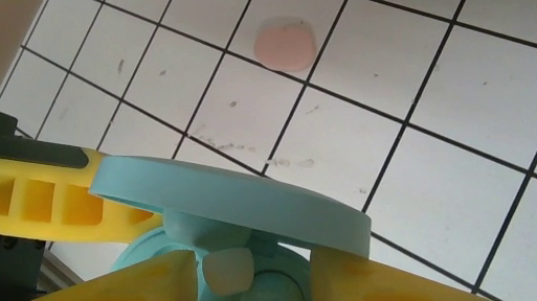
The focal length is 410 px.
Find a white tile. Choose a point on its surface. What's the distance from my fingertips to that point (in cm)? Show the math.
Where the fingertips would meet: at (252, 269), depth: about 9.3 cm
White tile: at (493, 91), depth: about 34.2 cm
Ahead = object depth - fingertip depth = 34.2 - 9.3 = 24.9 cm
Right of the fingertips: about 20.6 cm
Down from the fingertips: about -5.6 cm
Distance = sqrt(ahead^2 + right^2 + down^2) = sqrt(24.9^2 + 20.6^2 + (-5.6)^2) = 32.8 cm
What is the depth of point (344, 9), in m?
0.407
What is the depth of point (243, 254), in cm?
8.8
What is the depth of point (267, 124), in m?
0.413
